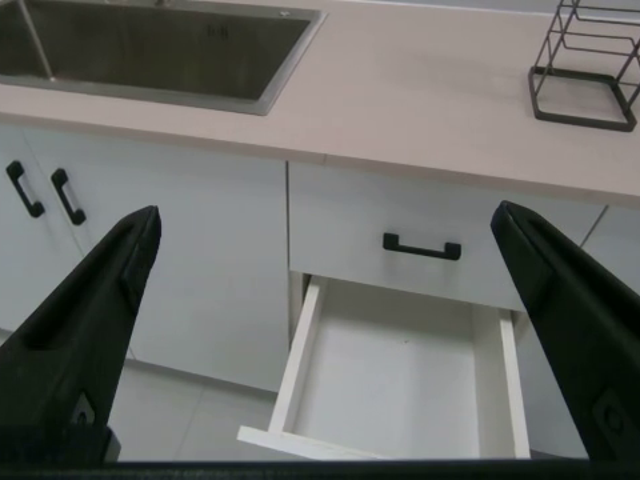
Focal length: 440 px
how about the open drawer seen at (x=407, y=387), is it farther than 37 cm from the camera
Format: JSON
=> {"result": true}
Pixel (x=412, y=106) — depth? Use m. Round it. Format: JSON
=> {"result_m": 0.61}
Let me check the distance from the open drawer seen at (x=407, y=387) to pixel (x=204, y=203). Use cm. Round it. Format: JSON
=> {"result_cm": 46}
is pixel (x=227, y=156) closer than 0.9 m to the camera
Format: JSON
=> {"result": true}
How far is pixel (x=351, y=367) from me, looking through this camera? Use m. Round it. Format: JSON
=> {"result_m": 0.76}
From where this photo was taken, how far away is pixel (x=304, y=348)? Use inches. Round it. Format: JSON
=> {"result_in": 25}
